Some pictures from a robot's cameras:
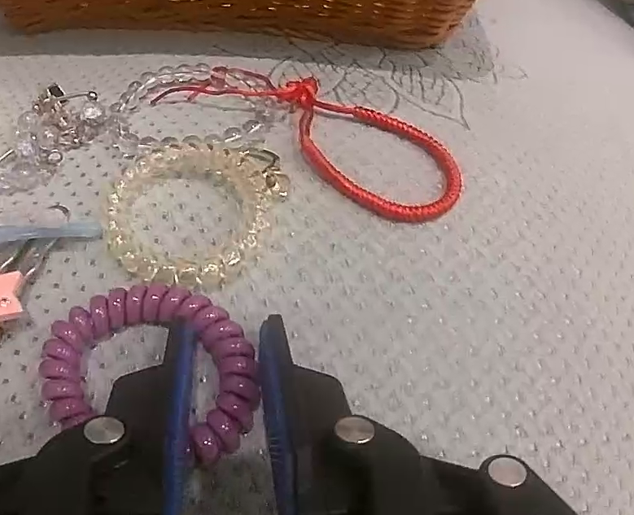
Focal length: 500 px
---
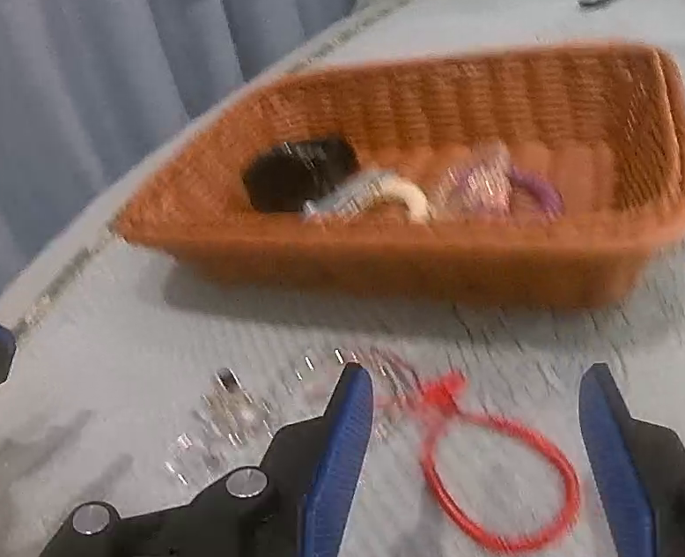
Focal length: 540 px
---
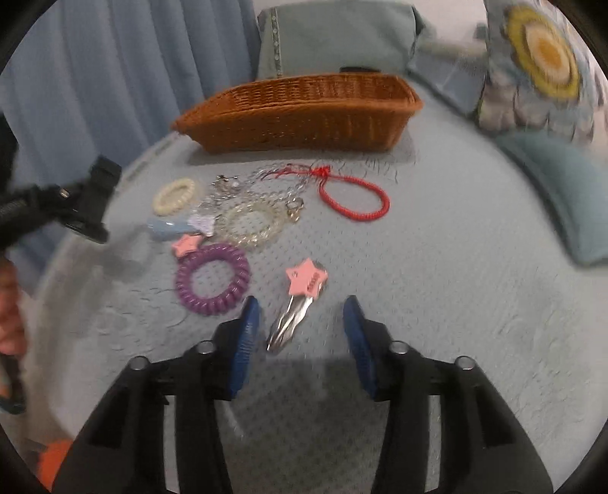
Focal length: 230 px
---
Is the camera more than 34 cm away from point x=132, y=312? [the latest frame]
No
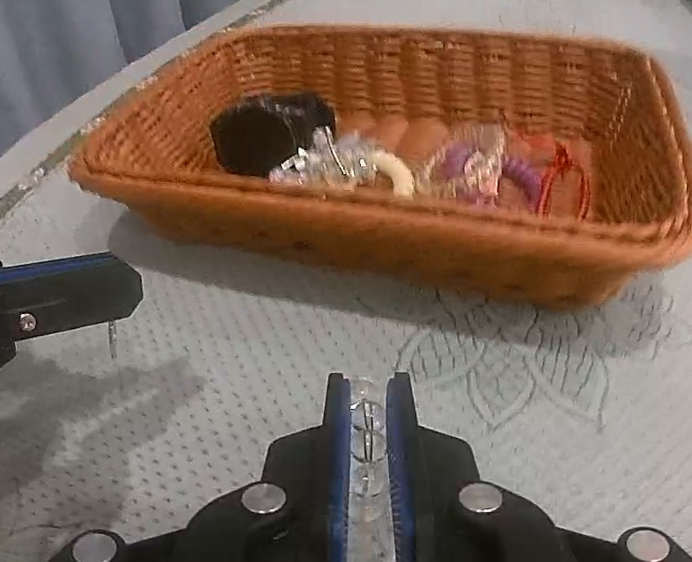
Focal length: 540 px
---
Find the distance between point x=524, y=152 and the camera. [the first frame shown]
The camera sees point x=524, y=152 at a depth of 18.5 cm.
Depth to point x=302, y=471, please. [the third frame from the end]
The scene depth at point x=302, y=471 is 8.7 cm.
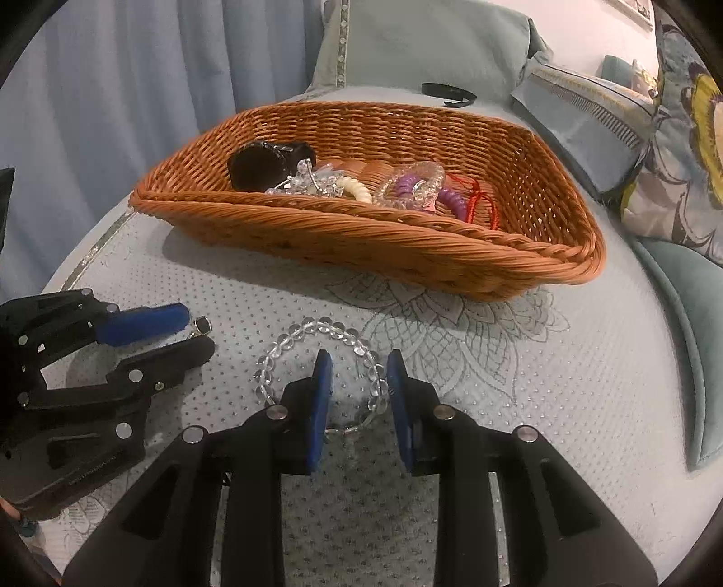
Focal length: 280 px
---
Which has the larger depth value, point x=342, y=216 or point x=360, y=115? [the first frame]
Of the pair point x=342, y=216 and point x=360, y=115, the one farther out is point x=360, y=115.
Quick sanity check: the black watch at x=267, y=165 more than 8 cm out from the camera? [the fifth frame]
Yes
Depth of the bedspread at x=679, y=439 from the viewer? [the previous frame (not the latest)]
The range from the camera to the bedspread at x=679, y=439 is 16.9 cm.
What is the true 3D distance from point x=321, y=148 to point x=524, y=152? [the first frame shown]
From point x=321, y=148 to point x=524, y=152 it is 8.3 cm.
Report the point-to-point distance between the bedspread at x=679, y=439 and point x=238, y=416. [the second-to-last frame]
Measured in 3D, the distance from the bedspread at x=679, y=439 to point x=238, y=416 is 16.9 cm.
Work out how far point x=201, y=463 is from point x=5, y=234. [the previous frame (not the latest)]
The straight-line distance between point x=201, y=463 and point x=5, y=234 is 25.0 cm.
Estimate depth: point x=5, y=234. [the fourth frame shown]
Seen from the camera, point x=5, y=234 lies at a depth of 32.5 cm.
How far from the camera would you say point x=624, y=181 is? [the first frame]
The camera's distance to point x=624, y=181 comes out to 18.6 cm.
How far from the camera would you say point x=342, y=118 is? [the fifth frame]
Seen from the camera, point x=342, y=118 lies at a depth of 22.8 cm.
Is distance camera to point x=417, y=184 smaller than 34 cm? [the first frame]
Yes
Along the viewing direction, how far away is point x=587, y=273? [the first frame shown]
The depth of point x=587, y=273 is 15.2 cm.
